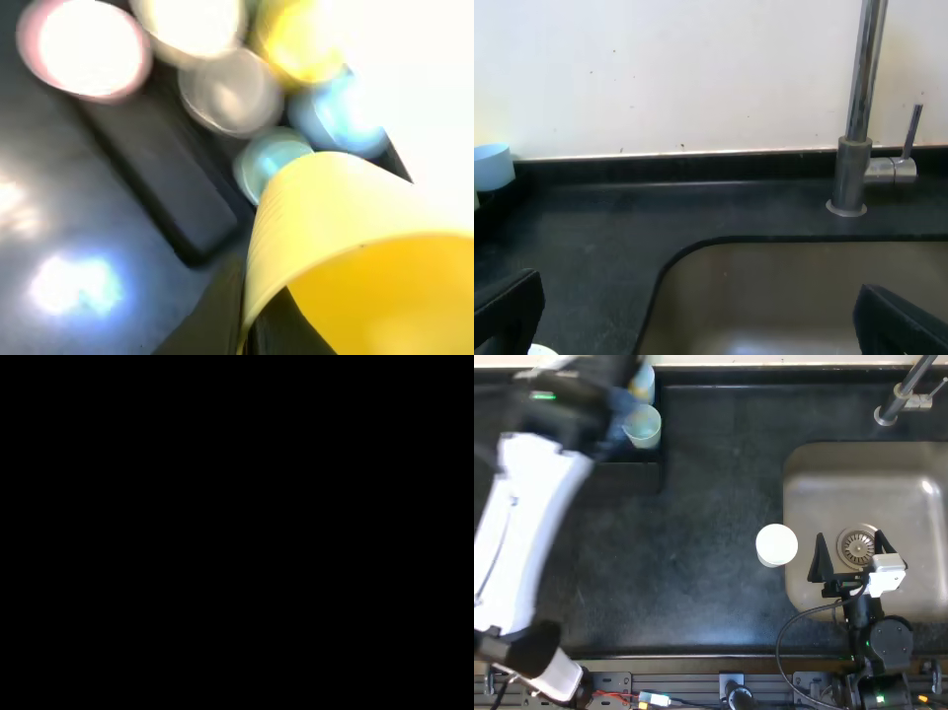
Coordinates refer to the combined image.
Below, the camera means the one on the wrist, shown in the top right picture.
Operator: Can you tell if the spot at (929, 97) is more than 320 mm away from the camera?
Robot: Yes
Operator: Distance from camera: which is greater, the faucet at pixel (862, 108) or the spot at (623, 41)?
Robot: The spot at (623, 41)
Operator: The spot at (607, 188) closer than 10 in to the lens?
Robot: No
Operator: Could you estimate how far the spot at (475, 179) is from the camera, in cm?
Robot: Approx. 44.3 cm
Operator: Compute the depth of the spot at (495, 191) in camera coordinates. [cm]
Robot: Approx. 45.3 cm
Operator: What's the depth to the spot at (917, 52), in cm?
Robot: Approx. 43.8 cm
